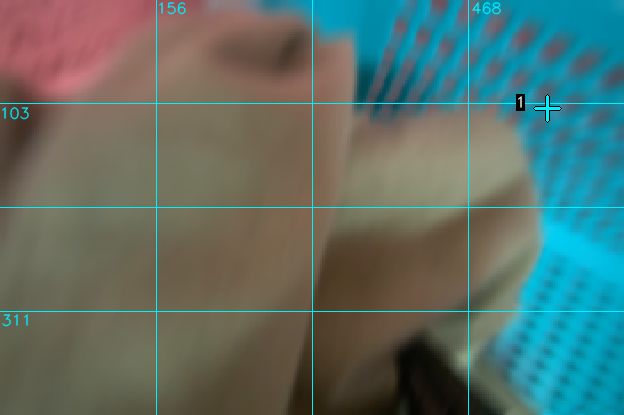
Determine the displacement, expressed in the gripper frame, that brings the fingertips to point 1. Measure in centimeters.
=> right 10.6, up 7.7, forward 4.2
